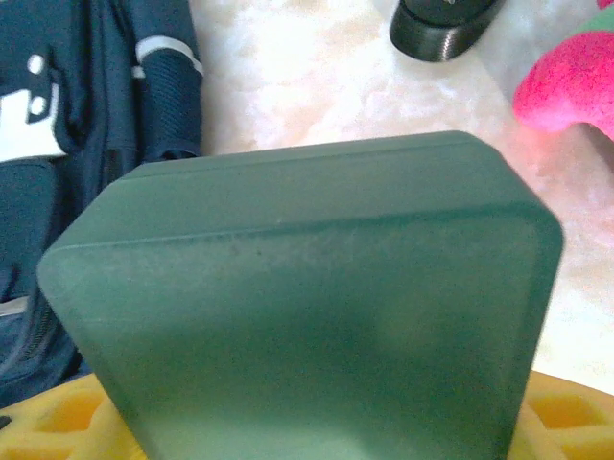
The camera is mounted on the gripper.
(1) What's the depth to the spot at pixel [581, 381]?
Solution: Somewhere near 7.7 inches.
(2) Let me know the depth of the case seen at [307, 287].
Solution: About 1.9 inches from the camera.
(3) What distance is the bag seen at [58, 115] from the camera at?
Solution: Roughly 10.4 inches.
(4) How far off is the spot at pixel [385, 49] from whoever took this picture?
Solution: 10.6 inches.
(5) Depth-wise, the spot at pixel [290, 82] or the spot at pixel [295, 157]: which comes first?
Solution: The spot at pixel [295, 157] sits closer.
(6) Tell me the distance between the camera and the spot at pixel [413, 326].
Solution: It's about 2.0 inches away.
